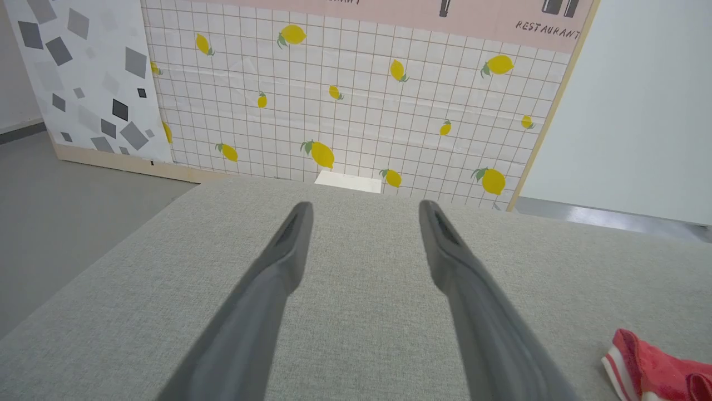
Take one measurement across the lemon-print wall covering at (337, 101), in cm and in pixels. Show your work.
Physical span ≈ 126.1 cm
Edge pixels: (153, 75), (539, 131)
Span in pixels = sqrt((539 - 153)^2 + (131 - 75)^2) = 390 px
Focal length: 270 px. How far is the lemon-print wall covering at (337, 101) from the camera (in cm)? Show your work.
Depth = focal length * physical span / span in pixels = 270 * 126.1 / 390 = 87.3 cm
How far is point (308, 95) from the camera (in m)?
0.862
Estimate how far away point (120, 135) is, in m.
1.016
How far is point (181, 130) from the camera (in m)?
0.975
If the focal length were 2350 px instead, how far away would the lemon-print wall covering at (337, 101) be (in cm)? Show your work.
Depth = focal length * physical span / span in pixels = 2350 * 126.1 / 390 = 759.8 cm
